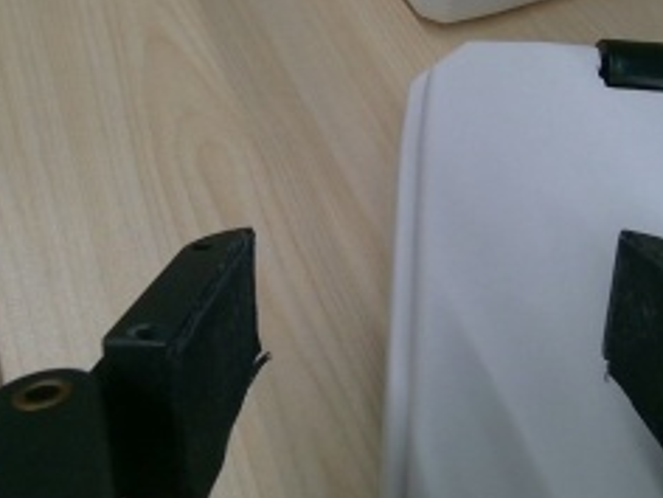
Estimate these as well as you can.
Along the camera's viewing axis, the spot at pixel (366, 485) is 15.2 centimeters out.
Comparing the spot at pixel (445, 77) with the spot at pixel (594, 322), the object at greater depth is the spot at pixel (445, 77).
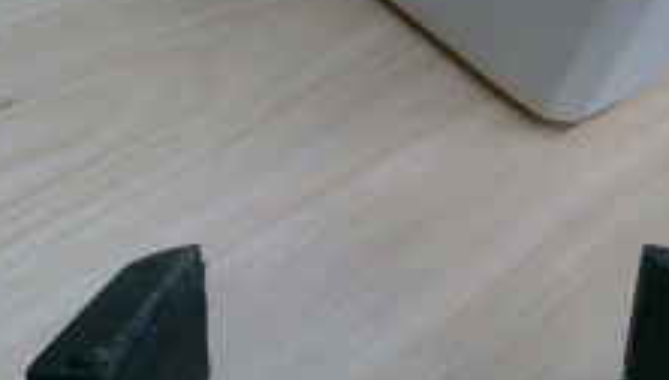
Along the camera's viewing axis, the spot at pixel (417, 70) is 20.4 centimeters out.
Comparing the spot at pixel (55, 285) with the spot at pixel (552, 131), the object at greater depth is the spot at pixel (552, 131).
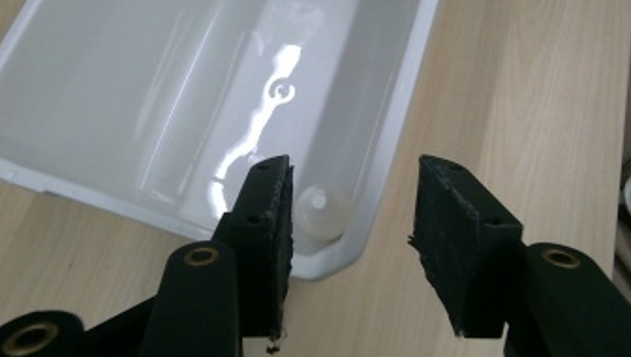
Along the camera's viewing axis, the spot at pixel (258, 314) is 7.8 centimeters out.
Comparing the spot at pixel (243, 151) with the spot at pixel (534, 320), the object at greater depth is the spot at pixel (243, 151).
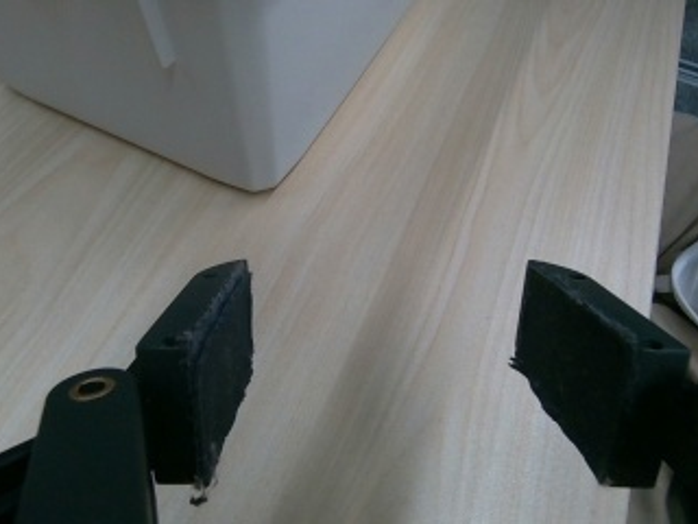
Along the camera's viewing axis, the spot at pixel (18, 284) is 18.1 centimeters out.
Comparing the spot at pixel (243, 123) with the spot at pixel (686, 151), the object at greater depth is the spot at pixel (686, 151).
